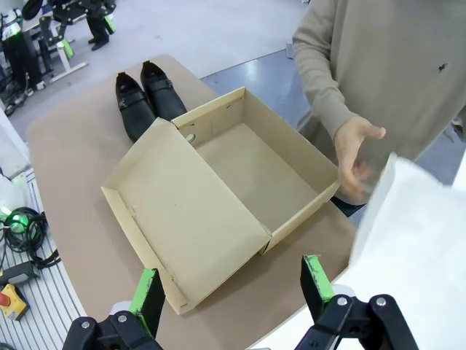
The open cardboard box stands 0.126 m high.
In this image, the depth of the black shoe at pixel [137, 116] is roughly 0.650 m.
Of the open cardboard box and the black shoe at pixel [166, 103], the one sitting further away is the black shoe.
